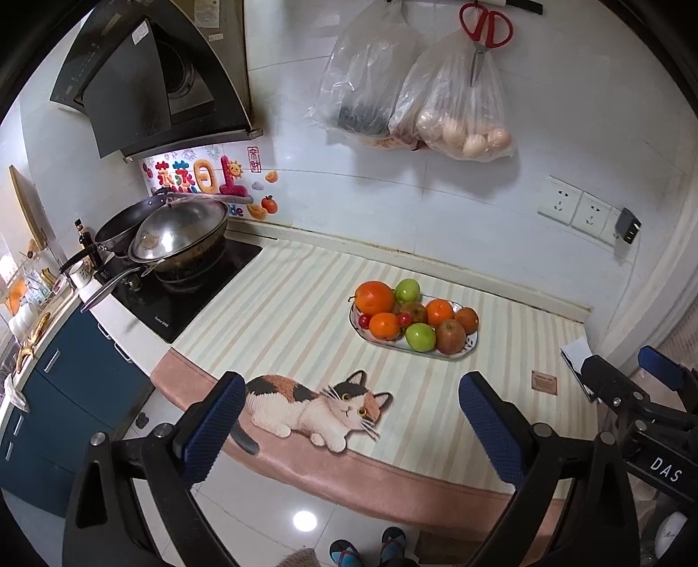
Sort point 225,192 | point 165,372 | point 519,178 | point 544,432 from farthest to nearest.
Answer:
point 225,192
point 165,372
point 519,178
point 544,432

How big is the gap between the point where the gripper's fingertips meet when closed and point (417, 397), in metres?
0.37

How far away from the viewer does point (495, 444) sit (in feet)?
0.25

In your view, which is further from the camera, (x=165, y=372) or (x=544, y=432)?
(x=165, y=372)

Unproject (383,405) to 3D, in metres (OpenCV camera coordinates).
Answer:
(0.057, 0.193, 0.442)

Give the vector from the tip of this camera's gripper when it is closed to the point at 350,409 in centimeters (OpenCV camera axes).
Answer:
(0.0, 16.3, 30.7)

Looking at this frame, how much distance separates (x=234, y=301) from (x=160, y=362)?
9.64 inches

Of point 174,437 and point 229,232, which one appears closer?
point 174,437

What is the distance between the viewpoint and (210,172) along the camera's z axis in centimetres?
74.3

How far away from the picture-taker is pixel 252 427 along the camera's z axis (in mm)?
407

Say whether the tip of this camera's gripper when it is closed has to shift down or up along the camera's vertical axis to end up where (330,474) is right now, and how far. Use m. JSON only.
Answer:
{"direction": "down", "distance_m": 0.246}

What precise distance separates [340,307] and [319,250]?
0.23 m

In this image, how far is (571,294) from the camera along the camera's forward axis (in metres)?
0.53

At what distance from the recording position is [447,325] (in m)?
0.48

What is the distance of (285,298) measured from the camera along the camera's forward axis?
630 millimetres

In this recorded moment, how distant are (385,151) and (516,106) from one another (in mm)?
302

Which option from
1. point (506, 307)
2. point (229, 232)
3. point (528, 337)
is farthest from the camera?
point (229, 232)

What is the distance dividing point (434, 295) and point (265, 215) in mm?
559

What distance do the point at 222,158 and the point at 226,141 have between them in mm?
182

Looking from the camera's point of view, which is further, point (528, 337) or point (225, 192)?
point (225, 192)

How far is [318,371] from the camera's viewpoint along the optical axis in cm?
49.3

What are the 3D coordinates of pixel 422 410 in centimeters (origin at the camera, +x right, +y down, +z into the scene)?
(12.6, 20.2, 43.3)

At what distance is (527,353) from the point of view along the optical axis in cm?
50.0

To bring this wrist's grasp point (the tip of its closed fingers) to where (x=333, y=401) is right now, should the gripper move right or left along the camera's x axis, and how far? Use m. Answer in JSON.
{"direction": "left", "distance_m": 0.030}

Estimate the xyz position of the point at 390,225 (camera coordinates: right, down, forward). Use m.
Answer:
(0.098, -0.177, 0.648)

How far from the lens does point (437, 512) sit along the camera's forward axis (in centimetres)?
29.7

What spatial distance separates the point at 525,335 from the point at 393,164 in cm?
50.1
